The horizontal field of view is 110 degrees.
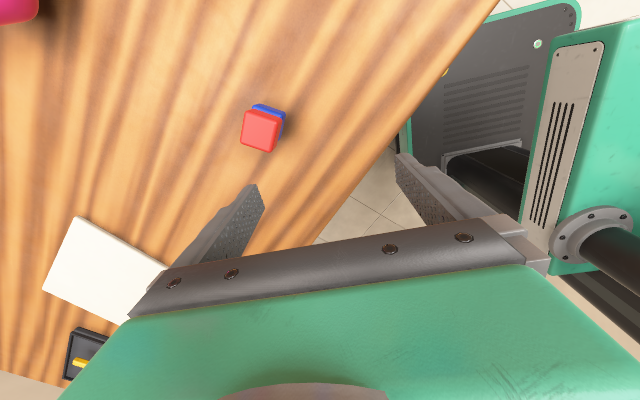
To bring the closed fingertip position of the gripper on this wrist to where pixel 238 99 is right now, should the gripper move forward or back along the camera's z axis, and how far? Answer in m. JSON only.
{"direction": "forward", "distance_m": 0.090}

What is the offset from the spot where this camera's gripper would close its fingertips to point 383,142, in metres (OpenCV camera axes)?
(0.077, -0.060, 0.106)

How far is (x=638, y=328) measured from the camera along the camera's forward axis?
0.299m

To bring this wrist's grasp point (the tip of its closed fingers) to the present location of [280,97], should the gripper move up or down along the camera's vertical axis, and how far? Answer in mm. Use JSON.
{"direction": "up", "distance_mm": 109}

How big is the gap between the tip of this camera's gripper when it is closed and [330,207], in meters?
0.154

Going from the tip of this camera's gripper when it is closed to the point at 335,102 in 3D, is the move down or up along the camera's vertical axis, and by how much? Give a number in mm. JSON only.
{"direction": "up", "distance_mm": 103}

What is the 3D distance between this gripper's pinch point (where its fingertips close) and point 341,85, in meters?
0.144

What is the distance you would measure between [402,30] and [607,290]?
46.0cm

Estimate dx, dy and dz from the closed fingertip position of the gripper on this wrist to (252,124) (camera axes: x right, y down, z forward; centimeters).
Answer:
(-7.4, -6.4, 4.8)

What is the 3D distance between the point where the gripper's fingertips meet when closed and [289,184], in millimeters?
146

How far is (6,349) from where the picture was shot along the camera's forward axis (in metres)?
0.546

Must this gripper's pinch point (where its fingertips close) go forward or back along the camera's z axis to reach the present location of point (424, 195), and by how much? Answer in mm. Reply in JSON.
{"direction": "back", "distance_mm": 66}

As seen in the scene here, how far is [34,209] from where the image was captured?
1.179 ft

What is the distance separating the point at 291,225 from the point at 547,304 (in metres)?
0.323

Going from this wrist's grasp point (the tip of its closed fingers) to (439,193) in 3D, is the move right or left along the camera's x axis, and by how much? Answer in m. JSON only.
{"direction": "right", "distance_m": 0.053}

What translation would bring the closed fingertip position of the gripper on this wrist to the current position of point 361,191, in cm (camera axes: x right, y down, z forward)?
(20.1, -2.8, 94.6)

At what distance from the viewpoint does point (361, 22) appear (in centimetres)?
23.7

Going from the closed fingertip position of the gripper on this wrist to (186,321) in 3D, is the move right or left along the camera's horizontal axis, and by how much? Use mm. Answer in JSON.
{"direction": "left", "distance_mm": 39}

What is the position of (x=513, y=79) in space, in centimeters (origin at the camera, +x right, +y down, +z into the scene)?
(57.0, -35.5, 67.1)

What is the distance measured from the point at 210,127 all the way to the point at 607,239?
19.49 inches
